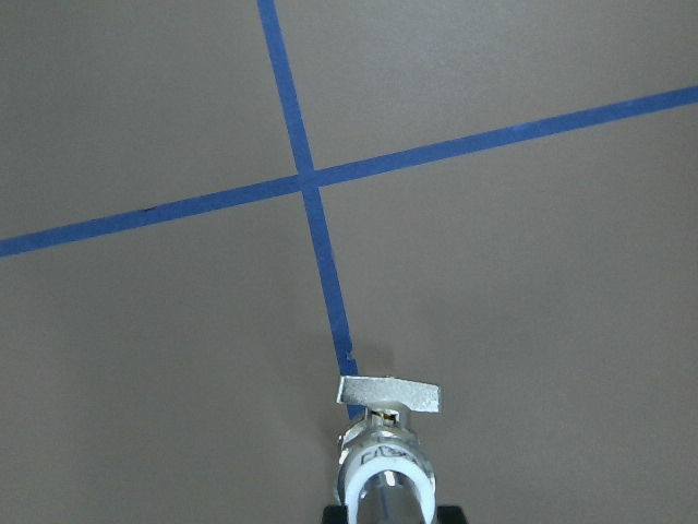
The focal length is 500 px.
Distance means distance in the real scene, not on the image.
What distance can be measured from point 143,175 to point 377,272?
147 mm

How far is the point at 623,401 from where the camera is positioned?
0.277 m

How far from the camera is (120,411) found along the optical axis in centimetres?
28.1

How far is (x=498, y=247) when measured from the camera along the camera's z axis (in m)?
0.285

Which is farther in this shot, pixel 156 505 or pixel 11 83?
pixel 11 83

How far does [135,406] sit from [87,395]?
28 millimetres

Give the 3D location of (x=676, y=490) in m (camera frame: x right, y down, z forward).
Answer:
(0.179, 0.126, 0.273)

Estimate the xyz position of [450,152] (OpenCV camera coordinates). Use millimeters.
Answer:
(59, -62, 290)

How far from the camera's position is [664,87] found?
292mm

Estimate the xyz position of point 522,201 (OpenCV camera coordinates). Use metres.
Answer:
(0.099, -0.034, 0.287)

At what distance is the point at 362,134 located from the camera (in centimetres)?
29.2

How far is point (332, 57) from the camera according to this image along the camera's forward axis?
0.296 meters

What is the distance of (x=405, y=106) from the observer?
293mm

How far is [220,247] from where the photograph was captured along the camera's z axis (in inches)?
11.34

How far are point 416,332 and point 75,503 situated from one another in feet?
0.693

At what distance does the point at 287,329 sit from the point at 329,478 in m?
0.085

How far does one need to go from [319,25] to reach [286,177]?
9.3cm

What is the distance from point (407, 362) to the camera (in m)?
0.281

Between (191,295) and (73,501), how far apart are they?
130 millimetres

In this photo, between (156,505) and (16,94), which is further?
(16,94)

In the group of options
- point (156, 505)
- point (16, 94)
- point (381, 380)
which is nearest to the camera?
point (381, 380)

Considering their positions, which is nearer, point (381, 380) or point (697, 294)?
point (381, 380)

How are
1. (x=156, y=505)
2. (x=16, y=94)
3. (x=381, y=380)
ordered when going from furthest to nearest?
(x=16, y=94) > (x=156, y=505) > (x=381, y=380)
